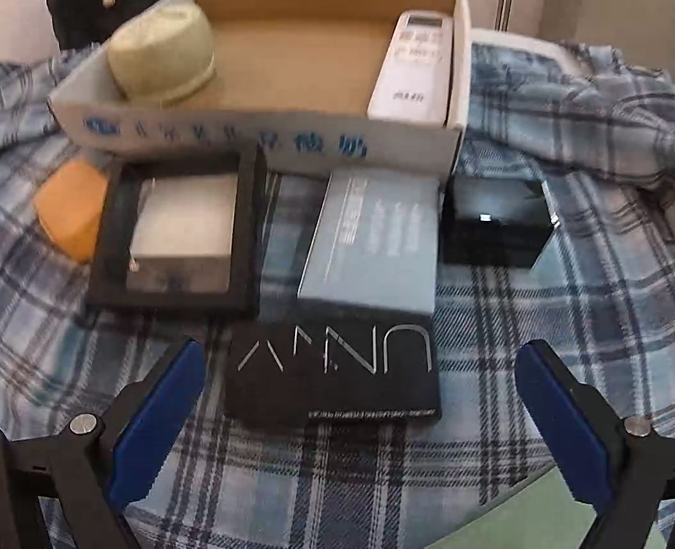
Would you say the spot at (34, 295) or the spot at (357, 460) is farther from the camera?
spot at (34, 295)

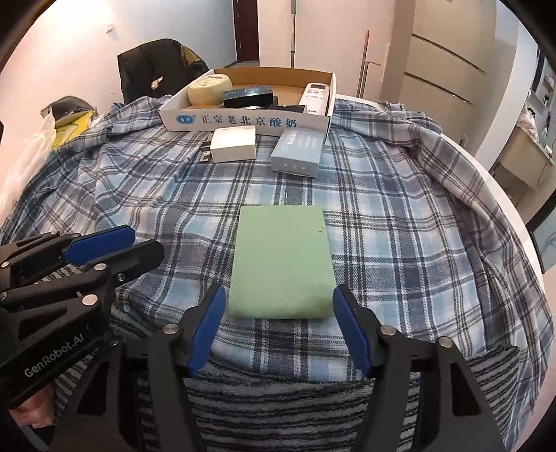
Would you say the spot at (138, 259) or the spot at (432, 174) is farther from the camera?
spot at (432, 174)

